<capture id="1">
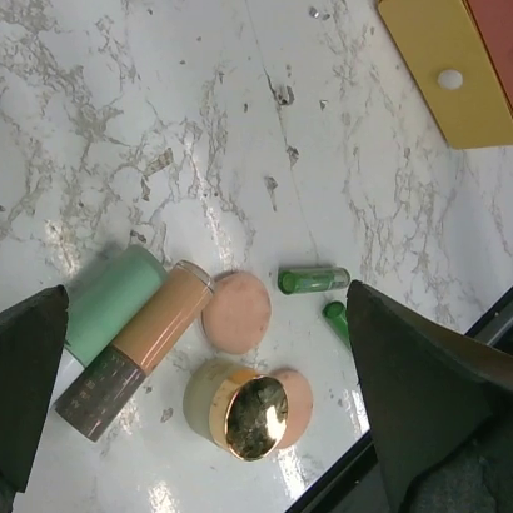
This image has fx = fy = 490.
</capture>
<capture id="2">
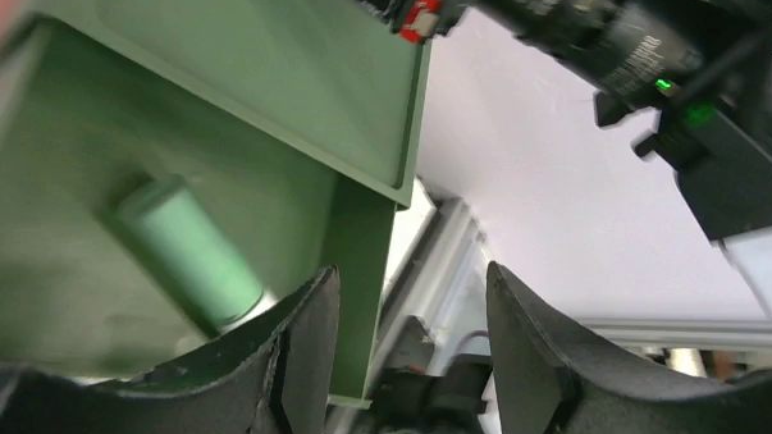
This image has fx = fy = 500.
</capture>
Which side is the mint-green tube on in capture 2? left
